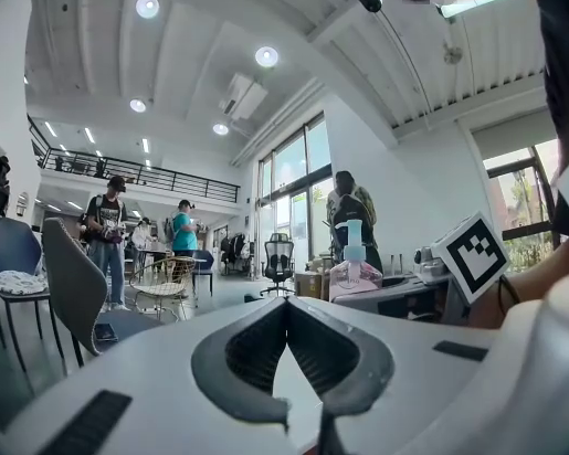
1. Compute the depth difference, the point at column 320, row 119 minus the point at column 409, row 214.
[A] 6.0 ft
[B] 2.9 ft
A
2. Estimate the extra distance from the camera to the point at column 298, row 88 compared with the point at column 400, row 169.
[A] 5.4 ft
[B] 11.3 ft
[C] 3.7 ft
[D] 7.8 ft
A
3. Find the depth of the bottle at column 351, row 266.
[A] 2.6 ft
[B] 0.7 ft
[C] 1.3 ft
B
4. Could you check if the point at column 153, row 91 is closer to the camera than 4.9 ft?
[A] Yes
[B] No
B
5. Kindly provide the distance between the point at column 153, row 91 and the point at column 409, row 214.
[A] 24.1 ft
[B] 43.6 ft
A
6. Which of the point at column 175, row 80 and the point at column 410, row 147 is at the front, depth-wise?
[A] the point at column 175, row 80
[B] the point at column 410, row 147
B
